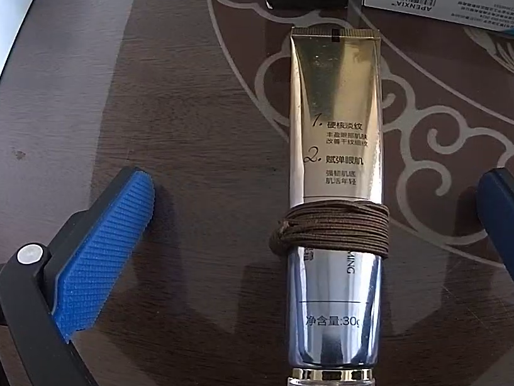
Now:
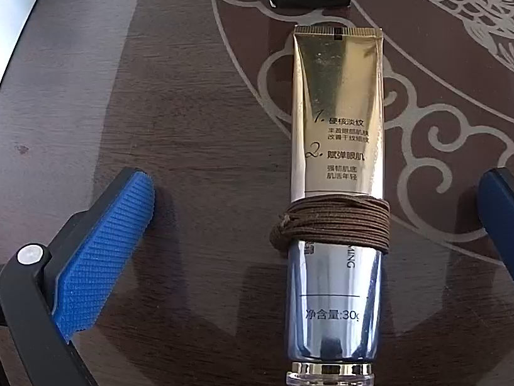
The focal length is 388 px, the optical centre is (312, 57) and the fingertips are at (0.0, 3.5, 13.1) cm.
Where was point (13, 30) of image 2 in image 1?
[8, 34]
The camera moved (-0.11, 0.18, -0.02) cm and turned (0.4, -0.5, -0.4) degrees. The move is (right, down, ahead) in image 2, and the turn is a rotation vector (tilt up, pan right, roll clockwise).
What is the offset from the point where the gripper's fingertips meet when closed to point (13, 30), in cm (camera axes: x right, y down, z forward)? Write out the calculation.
Same point in image 1: (8, 34)
Lens distortion: too large to triangulate
Depth ≈ 14.4 cm
Right of the camera ≈ -14.2 cm
Down from the camera ≈ -1.3 cm
Offset = (right, down, depth) - fingertips = (-14.2, -1.3, 14.4) - (0.0, 3.5, 13.1) = (-14.2, -4.8, 1.3) cm
Would the fingertips close on that exact spot? no
